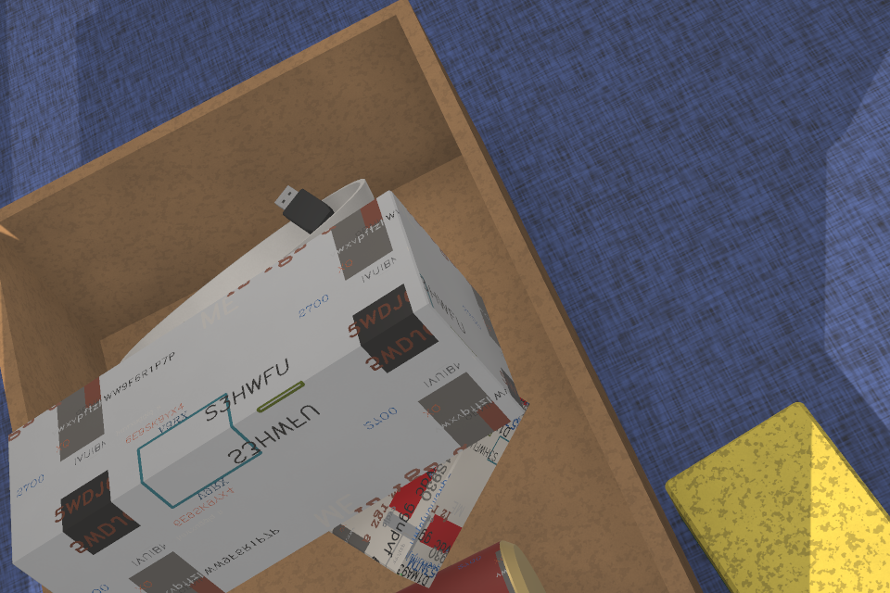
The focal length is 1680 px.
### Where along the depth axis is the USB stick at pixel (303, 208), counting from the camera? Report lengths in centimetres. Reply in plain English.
The depth of the USB stick at pixel (303, 208) is 87.6 cm.

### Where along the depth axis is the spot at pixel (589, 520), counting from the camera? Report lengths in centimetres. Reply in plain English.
The depth of the spot at pixel (589, 520) is 80.3 cm.

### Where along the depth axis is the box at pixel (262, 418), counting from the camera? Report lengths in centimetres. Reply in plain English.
The depth of the box at pixel (262, 418) is 67.1 cm.

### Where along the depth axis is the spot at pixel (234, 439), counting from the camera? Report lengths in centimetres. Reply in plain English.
The depth of the spot at pixel (234, 439) is 67.4 cm.

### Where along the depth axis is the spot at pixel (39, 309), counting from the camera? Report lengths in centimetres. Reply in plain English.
The depth of the spot at pixel (39, 309) is 89.9 cm.

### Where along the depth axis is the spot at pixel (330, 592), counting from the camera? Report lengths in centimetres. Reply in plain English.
The depth of the spot at pixel (330, 592) is 83.1 cm.

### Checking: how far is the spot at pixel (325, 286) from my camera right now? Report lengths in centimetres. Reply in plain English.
The scene depth at the spot at pixel (325, 286) is 69.2 cm.

